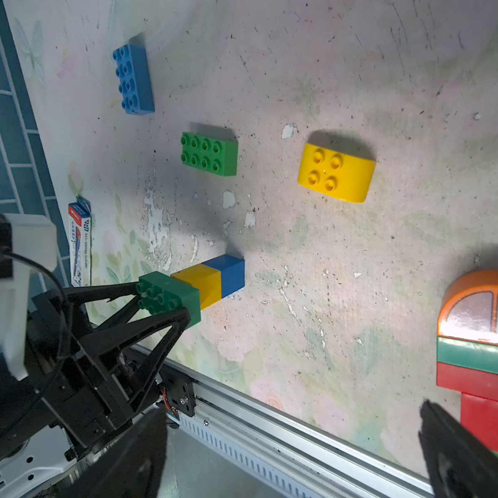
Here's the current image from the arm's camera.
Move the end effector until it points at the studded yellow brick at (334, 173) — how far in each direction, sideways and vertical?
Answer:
1.4 inches to the right and 1.7 inches up.
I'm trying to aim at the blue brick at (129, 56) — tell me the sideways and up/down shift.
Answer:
7.3 inches to the left and 5.4 inches up.
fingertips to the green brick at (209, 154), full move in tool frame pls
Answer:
3.2 inches to the left, 1.9 inches up and 9.4 inches forward.
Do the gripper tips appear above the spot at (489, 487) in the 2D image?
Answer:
Yes.
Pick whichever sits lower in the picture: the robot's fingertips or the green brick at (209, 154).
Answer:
The robot's fingertips.
